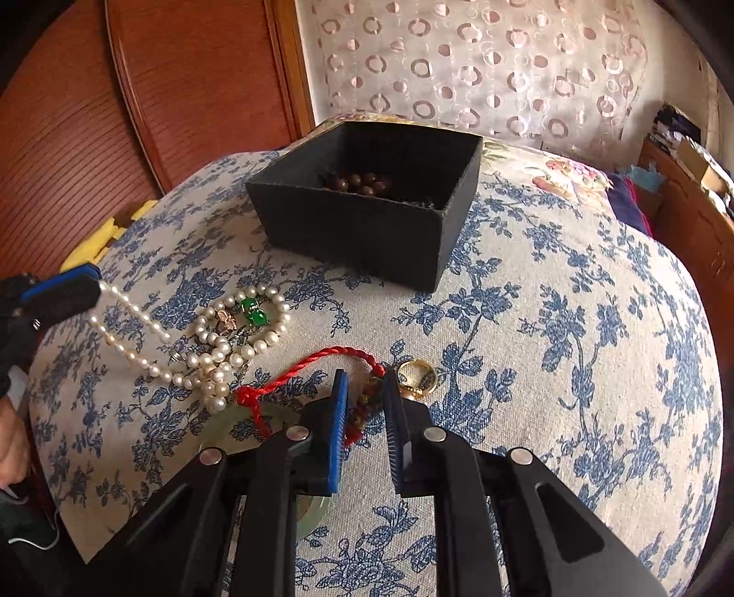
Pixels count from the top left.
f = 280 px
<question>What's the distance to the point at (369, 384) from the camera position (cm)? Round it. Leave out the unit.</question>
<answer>13</answer>
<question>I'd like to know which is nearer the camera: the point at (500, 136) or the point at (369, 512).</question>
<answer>point at (369, 512)</answer>
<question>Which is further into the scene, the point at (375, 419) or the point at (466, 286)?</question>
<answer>point at (466, 286)</answer>
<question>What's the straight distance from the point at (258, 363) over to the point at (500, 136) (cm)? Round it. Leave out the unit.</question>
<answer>207</answer>
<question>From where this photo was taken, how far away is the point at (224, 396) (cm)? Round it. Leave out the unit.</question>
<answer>13</answer>
